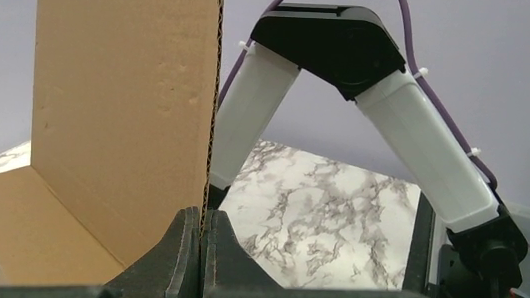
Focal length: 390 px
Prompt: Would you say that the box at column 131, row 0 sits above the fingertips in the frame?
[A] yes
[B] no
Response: A

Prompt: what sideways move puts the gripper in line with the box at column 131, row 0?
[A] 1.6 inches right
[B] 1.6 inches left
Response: B

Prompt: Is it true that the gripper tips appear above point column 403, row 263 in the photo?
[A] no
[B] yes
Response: B

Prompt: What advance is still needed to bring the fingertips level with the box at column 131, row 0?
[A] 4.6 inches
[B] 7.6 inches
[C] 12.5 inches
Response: A

